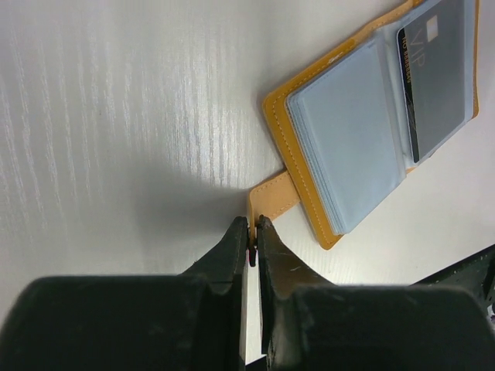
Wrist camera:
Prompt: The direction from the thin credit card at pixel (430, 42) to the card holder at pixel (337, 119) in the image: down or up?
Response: Down.

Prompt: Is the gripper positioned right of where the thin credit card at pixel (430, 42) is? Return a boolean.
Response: False

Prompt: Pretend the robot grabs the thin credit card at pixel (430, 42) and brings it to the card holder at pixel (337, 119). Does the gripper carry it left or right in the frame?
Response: Left.

